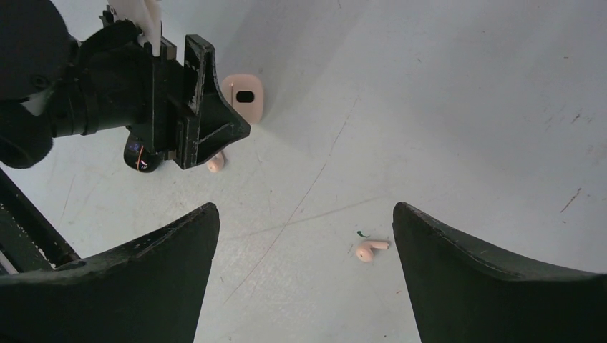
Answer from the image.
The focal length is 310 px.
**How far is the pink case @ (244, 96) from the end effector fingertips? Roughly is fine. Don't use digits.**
Two hundred twenty-four millimetres.

